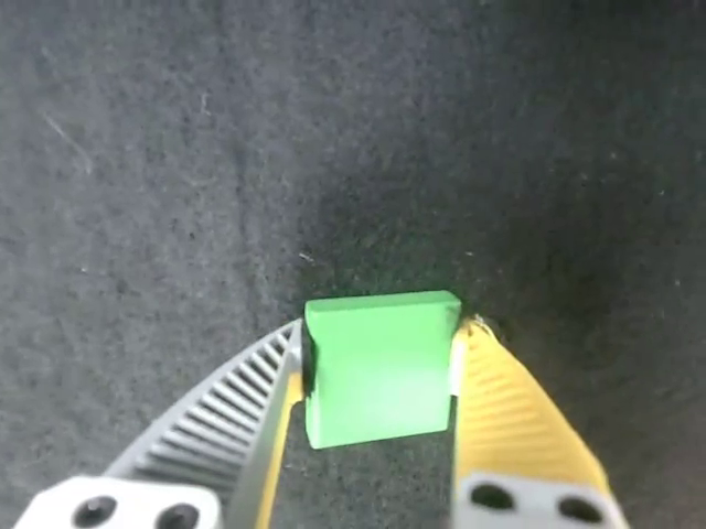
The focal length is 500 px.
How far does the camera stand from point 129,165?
0.12 m

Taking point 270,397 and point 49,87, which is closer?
point 270,397

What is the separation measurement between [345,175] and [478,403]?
6.5 centimetres

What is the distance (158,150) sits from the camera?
0.12 m

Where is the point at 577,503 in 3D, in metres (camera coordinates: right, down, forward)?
(0.034, 0.035, 0.072)

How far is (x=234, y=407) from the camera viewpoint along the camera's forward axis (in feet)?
0.31

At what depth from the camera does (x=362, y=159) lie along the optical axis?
129 mm

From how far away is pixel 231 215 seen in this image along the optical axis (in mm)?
129

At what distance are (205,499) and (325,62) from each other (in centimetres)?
9.8

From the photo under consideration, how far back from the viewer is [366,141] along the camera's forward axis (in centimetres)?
12.8

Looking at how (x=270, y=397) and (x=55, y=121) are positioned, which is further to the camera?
(x=55, y=121)

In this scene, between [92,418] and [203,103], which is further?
[92,418]

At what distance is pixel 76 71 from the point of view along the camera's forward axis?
0.385ft

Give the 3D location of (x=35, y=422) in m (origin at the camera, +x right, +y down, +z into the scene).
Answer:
(-0.086, 0.046, 0.141)

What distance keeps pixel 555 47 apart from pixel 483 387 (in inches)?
3.31

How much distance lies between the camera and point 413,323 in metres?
0.12

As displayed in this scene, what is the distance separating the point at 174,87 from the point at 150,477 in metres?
0.09

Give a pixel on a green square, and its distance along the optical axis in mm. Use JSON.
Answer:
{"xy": [381, 366], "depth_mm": 122}
